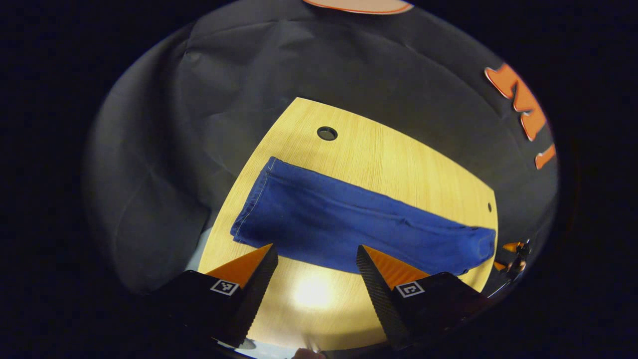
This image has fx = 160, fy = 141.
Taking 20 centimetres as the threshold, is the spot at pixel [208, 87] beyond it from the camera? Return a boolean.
true

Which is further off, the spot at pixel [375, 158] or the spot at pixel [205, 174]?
the spot at pixel [205, 174]

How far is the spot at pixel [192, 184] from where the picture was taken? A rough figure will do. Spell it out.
sixty-one centimetres

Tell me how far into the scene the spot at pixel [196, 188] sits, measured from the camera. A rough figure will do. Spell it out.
sixty-five centimetres

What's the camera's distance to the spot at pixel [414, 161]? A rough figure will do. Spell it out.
forty-three centimetres

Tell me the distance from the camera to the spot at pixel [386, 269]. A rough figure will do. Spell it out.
nine centimetres

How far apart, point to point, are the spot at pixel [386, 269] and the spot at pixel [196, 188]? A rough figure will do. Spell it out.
eighty-eight centimetres

